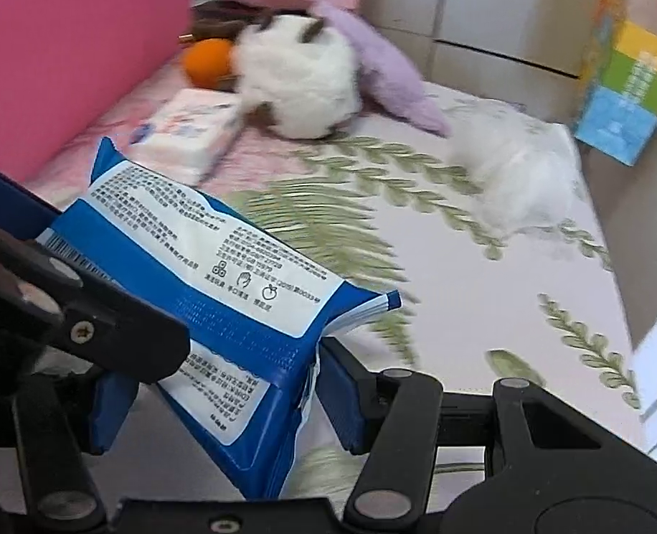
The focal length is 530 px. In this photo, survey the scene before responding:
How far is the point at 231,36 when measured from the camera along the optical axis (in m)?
0.36

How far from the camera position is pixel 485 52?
102.9 centimetres

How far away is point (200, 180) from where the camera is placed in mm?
281

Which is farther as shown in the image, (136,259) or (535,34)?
(535,34)

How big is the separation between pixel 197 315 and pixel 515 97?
1.11 m

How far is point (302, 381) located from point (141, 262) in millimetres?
57

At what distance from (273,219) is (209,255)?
0.415ft

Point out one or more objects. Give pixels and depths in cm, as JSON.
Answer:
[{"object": "pack", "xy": [224, 301], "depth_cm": 14.3}, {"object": "purple plush", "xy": [382, 68], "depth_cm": 34.6}, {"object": "open pink box", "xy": [2, 50], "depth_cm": 20.5}, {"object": "colourful bag", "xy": [626, 86], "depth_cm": 60.8}]

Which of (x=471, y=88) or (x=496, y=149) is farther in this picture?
(x=471, y=88)

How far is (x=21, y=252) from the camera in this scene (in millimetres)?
82

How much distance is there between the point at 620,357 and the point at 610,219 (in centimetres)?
64.5

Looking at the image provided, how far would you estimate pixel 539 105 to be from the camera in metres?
1.08

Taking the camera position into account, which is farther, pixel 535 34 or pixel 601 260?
pixel 535 34

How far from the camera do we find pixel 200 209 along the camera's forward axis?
0.16m

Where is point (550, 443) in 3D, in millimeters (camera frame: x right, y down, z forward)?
(40, 31, 84)

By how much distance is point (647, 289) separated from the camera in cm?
61.0

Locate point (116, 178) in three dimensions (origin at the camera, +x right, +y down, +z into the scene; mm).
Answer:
(-67, -28, 160)

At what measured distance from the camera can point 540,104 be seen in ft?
3.54
